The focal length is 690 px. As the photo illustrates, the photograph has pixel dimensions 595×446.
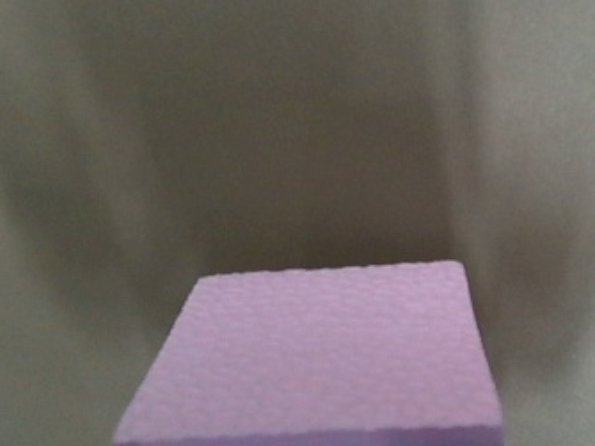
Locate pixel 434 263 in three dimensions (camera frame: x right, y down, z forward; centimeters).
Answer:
(3.0, 0.9, 15.0)

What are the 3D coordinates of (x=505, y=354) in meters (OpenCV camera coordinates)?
(0.050, 0.032, 0.160)

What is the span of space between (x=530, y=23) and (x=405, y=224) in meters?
0.05

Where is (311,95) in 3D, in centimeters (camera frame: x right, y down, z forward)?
(0.4, -2.9, 15.8)

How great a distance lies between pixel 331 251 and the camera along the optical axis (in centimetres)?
16.7

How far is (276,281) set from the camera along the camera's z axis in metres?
0.15

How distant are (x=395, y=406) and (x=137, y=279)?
10.4cm

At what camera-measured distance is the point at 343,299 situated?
0.447 feet

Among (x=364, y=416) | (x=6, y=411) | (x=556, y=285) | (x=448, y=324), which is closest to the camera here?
(x=364, y=416)

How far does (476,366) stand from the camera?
0.363ft

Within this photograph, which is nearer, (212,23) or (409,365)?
(409,365)

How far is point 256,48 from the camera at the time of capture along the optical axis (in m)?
0.16

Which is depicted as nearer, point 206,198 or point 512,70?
point 512,70

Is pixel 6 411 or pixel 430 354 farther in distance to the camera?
pixel 6 411

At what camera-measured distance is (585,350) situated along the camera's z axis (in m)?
0.15

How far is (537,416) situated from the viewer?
0.531 ft

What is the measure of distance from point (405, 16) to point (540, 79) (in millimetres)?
31

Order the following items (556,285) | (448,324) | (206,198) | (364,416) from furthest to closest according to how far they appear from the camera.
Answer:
(206,198) → (556,285) → (448,324) → (364,416)

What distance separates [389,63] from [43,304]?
0.12m

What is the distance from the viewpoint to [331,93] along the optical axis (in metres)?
0.16

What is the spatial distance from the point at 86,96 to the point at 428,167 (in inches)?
3.43

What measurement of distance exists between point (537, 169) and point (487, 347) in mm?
45

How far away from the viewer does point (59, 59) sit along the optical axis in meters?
0.18
